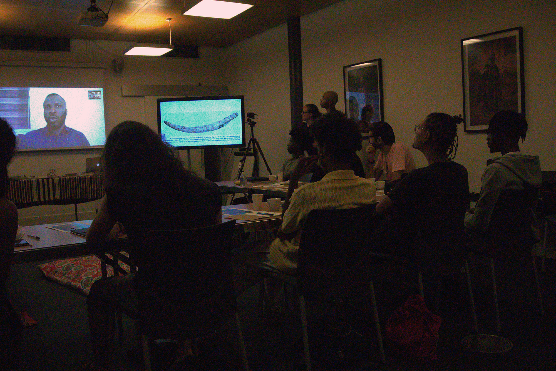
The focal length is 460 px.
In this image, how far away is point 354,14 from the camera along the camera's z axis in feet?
18.3

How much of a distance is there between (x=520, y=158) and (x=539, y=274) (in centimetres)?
136

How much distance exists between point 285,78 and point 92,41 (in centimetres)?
314

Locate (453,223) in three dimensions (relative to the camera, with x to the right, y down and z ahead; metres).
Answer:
(0.84, 0.18, 2.20)

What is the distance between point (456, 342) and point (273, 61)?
18.2ft

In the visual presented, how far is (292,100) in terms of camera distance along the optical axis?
6609 mm

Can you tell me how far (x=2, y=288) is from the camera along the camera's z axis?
4.90 feet

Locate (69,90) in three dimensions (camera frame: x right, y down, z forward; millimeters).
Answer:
(-3212, -1468, 7133)

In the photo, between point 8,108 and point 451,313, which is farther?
point 8,108

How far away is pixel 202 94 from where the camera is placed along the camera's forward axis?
8.24 m

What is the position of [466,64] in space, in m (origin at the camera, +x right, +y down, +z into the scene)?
(1.78, -1.14, 4.37)

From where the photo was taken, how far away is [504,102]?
4.11 meters

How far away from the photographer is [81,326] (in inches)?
108

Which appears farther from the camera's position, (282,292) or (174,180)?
(282,292)

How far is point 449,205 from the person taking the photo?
2141 mm

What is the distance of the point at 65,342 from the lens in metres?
2.50

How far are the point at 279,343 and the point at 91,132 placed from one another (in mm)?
6005

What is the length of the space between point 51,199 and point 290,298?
3.05m

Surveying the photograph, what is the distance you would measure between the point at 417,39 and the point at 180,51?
4.56m

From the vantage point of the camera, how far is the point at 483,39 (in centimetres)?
421

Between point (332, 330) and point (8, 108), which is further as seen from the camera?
point (8, 108)

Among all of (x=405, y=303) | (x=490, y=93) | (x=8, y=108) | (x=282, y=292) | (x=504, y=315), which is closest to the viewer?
(x=405, y=303)

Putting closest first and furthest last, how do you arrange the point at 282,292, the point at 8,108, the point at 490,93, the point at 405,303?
the point at 405,303 < the point at 282,292 < the point at 490,93 < the point at 8,108
